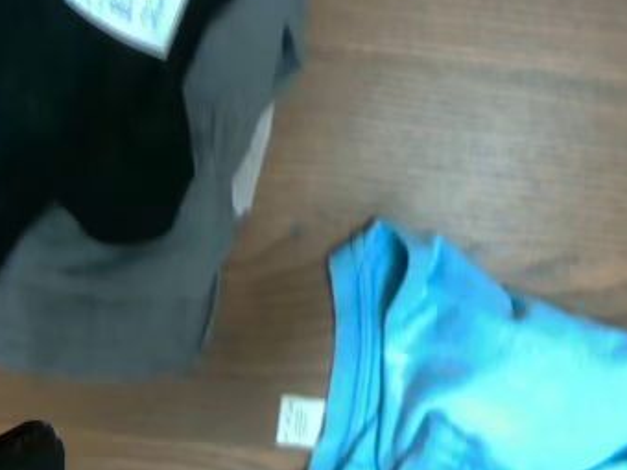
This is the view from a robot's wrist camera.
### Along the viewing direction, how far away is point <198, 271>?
9.4 inches.

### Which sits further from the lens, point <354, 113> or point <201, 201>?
Point <354, 113>.

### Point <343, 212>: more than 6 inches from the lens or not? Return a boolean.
True

